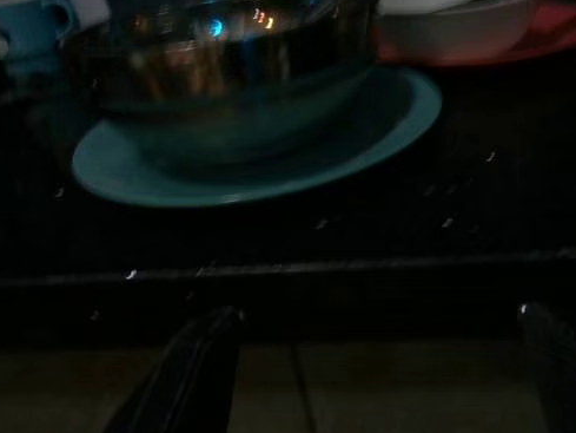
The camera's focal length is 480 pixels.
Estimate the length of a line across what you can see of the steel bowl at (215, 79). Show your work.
Real size ≈ 14.1 cm
Endpoints: (94, 101), (373, 51)
Size in pixels = √((373 - 94)² + (101 - 51)²) = 283 px
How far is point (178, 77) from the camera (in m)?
0.206
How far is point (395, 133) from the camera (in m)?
0.256
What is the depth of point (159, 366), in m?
0.080
